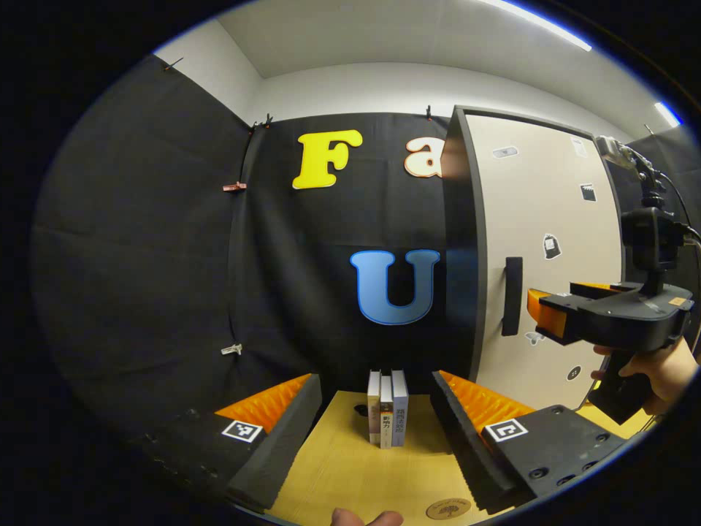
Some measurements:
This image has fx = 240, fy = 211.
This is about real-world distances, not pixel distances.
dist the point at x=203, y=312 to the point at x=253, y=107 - 122.0 centimeters.
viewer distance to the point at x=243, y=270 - 83.9 centimeters.
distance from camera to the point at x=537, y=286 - 30.0 centimeters.
